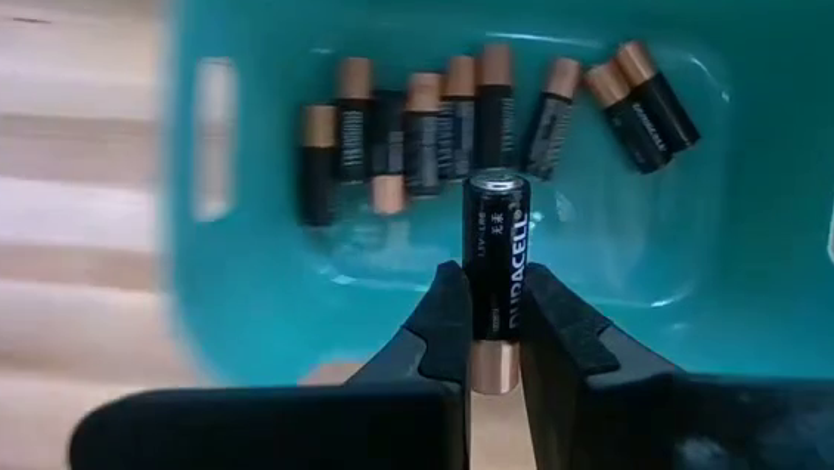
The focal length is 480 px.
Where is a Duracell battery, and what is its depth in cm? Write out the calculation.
Location: (653, 92)
Edges: (621, 46), (688, 147)
Apparent span = √((688 − 621)² + (147 − 46)²) = 121 px
Actual span ≈ 4.8 cm
Distance from the camera = focal length × actual span ÷ apparent span = 480 × 4.8 ÷ 121 = 19.0 cm
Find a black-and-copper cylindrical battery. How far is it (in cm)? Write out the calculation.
Location: (495, 218)
Edges: (470, 281), (523, 281)
Apparent span = 523 − 470 = 53 px
Actual span ≈ 1.0 cm
Distance from the camera = focal length × actual span ÷ apparent span = 480 × 1.0 ÷ 53 = 9.1 cm
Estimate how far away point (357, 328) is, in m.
0.19
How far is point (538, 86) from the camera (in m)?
0.20
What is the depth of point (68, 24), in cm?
19.4
